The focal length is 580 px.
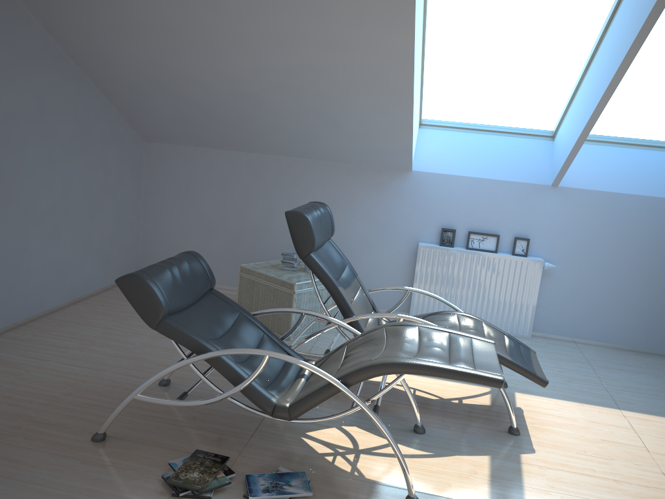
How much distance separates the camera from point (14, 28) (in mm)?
4201

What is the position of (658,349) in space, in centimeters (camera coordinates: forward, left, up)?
(556, -315, -97)

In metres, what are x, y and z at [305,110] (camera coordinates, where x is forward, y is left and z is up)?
(4.99, 0.23, 1.20)

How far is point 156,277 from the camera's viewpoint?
10.1 feet

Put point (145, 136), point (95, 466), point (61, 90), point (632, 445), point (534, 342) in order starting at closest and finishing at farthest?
point (95, 466) < point (632, 445) < point (61, 90) < point (534, 342) < point (145, 136)

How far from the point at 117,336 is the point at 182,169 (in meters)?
2.18

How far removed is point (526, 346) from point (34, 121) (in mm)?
4156

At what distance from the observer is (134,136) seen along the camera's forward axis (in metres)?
6.01

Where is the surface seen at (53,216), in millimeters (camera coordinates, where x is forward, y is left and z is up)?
(4905, 2376, 279)

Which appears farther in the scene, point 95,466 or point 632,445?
point 632,445

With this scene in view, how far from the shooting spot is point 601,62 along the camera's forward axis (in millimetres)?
4204

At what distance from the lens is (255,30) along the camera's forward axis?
4.05m

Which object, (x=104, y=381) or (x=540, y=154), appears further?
(x=540, y=154)

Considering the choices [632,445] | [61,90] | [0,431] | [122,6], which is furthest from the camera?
[61,90]

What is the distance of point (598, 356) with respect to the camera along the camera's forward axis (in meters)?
5.35

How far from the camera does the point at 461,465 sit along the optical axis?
3262mm

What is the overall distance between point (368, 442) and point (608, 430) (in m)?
1.71

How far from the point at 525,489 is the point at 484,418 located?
798mm

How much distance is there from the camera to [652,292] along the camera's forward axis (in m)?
5.48

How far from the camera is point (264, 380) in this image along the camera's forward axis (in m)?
3.16

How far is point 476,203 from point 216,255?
2793 millimetres

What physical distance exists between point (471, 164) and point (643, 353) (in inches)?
97.4
